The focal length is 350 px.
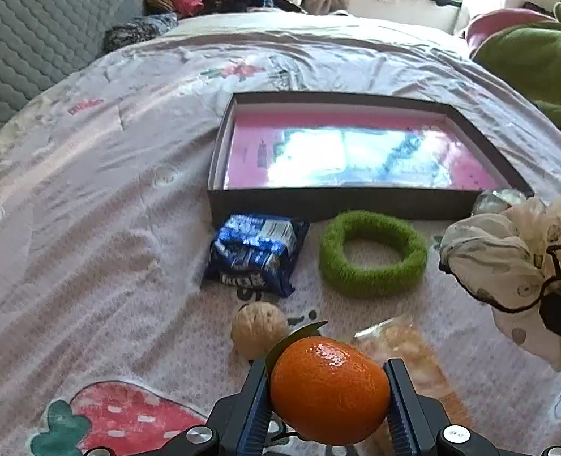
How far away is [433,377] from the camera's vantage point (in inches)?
5.48

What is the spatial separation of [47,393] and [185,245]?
0.477 feet

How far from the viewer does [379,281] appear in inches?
8.05

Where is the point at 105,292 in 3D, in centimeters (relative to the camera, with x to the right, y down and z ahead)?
(-12.2, 4.0, 21.7)

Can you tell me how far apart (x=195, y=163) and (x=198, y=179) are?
0.108ft

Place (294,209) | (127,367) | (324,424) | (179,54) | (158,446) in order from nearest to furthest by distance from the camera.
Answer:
1. (324,424)
2. (158,446)
3. (127,367)
4. (294,209)
5. (179,54)

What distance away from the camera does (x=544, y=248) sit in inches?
4.51

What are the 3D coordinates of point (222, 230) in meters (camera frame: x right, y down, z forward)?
(-0.040, 0.001, 0.239)

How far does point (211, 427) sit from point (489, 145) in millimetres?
410

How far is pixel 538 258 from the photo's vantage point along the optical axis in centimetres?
11.7

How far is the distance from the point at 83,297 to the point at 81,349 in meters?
0.04

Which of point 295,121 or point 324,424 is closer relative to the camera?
point 324,424

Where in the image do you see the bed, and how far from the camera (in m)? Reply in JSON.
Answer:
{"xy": [55, 241], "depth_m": 0.255}

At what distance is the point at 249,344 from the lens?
0.18m

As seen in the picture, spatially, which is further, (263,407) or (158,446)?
(158,446)

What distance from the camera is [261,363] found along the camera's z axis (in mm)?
106

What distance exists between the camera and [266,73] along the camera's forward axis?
1.892ft

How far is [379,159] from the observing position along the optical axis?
357mm
